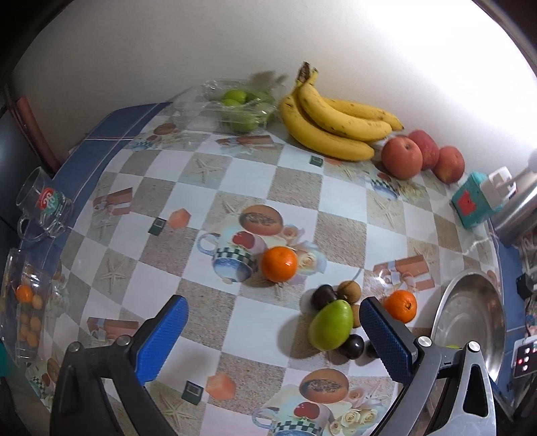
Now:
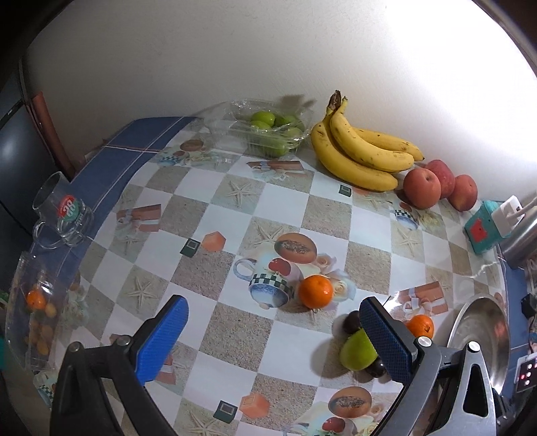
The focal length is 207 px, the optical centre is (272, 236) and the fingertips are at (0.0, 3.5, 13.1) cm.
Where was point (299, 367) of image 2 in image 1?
[265, 345]
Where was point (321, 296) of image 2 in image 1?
[283, 268]
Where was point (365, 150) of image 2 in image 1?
[336, 119]
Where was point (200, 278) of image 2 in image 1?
[165, 255]
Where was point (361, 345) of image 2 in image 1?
[330, 322]
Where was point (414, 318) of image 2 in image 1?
[394, 293]
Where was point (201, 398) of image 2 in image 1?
[169, 378]
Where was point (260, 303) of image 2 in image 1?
[223, 277]
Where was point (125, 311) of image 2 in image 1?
[99, 293]
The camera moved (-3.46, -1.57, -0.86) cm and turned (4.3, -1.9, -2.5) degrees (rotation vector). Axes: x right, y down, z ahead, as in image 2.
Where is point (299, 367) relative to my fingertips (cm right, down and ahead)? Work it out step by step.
Match in image 1: (265, 345)
Lens distortion: too large to triangulate
Depth by eye ≈ 18.4 cm
Right of the camera ≈ 2.8 cm
Down from the camera ≈ 13.7 cm
From the fingertips = (right, down, depth) - fingertips = (2.8, 13.7, 18.4) - (0.0, 3.5, 13.1) = (2.8, 10.2, 5.3) cm
Is that point where the fingertips would close? no
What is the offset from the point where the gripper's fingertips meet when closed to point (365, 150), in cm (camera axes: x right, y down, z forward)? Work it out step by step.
Match in image 1: (336, 119)
Lens distortion: too large to triangulate
Depth by eye ≈ 27.7 cm
Right of the camera ≈ 14.5 cm
Down from the camera ≈ -13.3 cm
From the fingertips = (right, down, depth) - fingertips = (14.5, -13.3, 27.7) - (0.0, 3.5, 13.1) = (14.5, -16.8, 14.6) cm
Is that point where the fingertips would close? no
